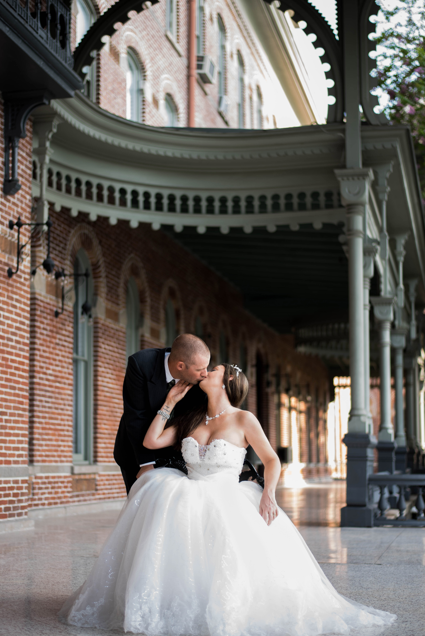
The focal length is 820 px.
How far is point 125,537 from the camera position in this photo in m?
4.44

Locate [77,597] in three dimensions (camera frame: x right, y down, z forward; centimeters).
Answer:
(-74, 154, 451)

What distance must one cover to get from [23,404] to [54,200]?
2.92 m

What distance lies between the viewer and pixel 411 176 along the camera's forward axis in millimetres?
12388

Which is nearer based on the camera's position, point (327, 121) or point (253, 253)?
point (327, 121)

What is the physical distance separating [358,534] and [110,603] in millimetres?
5717

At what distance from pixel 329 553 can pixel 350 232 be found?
465cm

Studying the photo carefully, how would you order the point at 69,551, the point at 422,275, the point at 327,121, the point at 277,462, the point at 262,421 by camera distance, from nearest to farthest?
1. the point at 277,462
2. the point at 69,551
3. the point at 327,121
4. the point at 422,275
5. the point at 262,421

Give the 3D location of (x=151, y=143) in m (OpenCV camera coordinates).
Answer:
(-0.85, -2.42, 11.28)

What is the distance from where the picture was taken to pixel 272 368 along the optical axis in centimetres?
2608

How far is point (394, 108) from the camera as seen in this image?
61.2ft

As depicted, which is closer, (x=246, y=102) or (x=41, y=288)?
(x=41, y=288)

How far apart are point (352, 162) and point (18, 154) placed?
4.19 metres

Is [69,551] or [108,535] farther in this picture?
[69,551]

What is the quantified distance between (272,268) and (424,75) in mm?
5250

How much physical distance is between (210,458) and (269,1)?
25.8ft

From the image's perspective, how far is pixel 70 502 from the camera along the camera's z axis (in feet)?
39.8

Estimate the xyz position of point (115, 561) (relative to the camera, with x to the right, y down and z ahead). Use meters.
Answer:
(-0.52, 1.31, 4.42)

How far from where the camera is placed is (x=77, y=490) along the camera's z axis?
12.4m

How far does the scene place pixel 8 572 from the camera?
614cm

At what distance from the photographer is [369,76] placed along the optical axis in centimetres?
1056

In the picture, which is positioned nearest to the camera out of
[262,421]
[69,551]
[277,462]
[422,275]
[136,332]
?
[277,462]

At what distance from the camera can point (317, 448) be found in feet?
110
